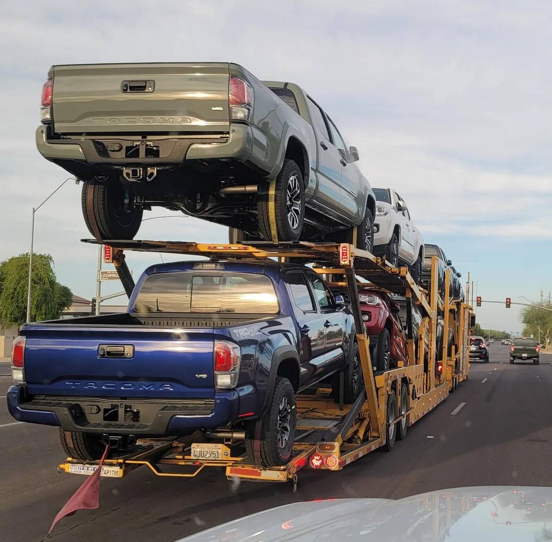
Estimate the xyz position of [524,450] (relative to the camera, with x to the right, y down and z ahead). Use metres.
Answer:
(3.43, 2.48, 9.55)

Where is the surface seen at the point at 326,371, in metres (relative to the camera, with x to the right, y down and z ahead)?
(0.56, 1.11, 7.56)

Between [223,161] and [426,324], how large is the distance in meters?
7.26

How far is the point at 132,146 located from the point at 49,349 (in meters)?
1.96

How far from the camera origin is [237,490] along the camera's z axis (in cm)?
673

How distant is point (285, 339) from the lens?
6.17m

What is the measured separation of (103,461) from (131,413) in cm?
61

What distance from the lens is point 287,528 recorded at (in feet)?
8.65

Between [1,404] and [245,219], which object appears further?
[1,404]

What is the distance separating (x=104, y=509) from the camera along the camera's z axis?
6125mm

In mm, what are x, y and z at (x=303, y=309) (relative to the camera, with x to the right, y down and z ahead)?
(279, 394, 7047)

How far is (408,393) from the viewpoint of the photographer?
1022cm

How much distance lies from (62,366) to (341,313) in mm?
3934

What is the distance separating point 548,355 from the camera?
7938 cm

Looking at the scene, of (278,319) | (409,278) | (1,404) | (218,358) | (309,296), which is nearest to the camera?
(218,358)

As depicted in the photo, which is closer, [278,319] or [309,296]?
[278,319]

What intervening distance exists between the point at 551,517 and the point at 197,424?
3.06 metres

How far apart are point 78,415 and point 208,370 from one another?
1.14 meters

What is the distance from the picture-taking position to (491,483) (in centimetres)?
742

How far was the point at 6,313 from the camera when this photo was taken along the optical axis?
167ft

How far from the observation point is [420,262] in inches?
630

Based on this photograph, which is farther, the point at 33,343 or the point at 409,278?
the point at 409,278

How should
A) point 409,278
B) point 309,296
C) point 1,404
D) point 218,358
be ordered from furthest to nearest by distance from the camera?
point 1,404 > point 409,278 > point 309,296 > point 218,358
